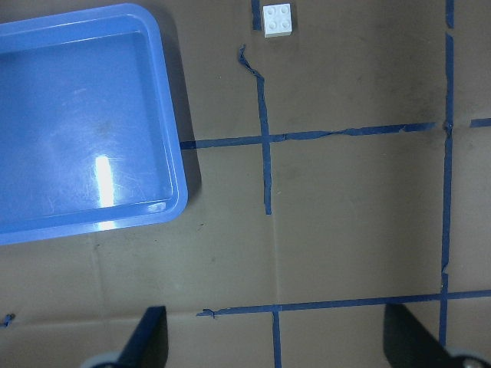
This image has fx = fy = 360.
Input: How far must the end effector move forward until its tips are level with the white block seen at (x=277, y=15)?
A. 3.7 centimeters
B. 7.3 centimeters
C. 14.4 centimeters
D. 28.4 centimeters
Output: D
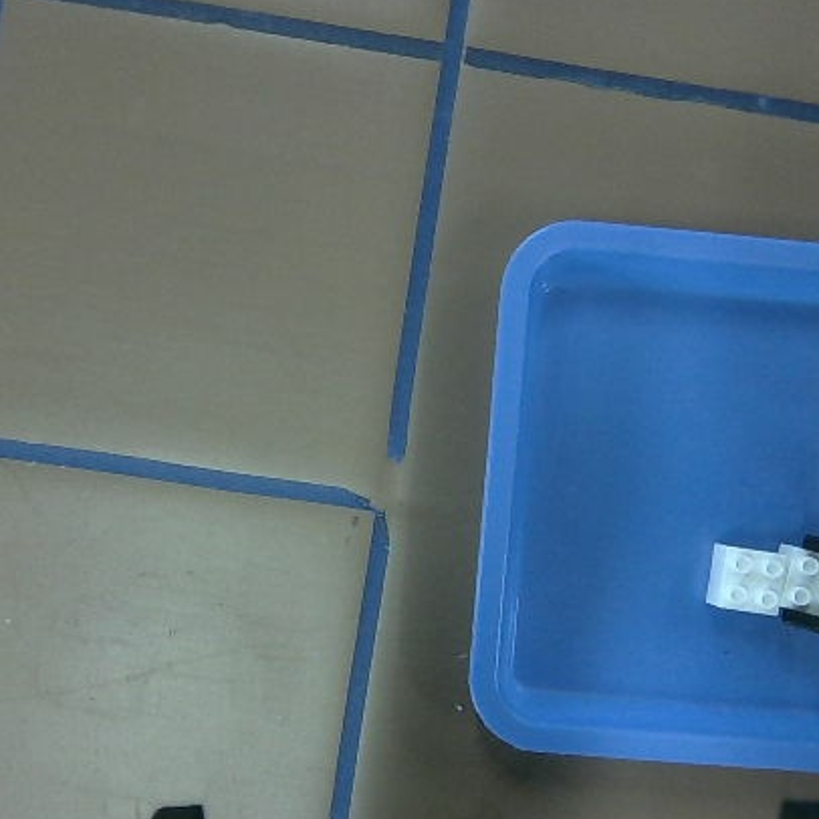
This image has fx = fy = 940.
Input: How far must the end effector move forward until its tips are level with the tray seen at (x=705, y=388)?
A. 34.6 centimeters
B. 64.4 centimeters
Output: A
